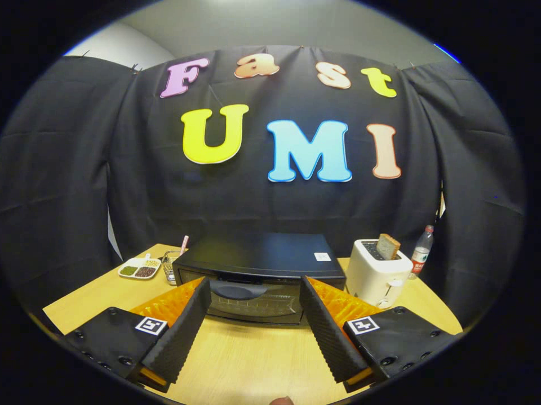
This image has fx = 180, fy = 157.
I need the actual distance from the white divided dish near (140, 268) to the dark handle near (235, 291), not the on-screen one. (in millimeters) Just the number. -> 467
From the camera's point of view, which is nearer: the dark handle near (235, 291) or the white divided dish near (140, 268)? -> dark handle
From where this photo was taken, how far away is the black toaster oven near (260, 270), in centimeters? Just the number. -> 29.3
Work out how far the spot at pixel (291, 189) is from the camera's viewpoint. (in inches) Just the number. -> 31.7
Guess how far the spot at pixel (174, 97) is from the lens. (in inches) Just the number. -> 31.0
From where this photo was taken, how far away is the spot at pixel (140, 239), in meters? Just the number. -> 0.848
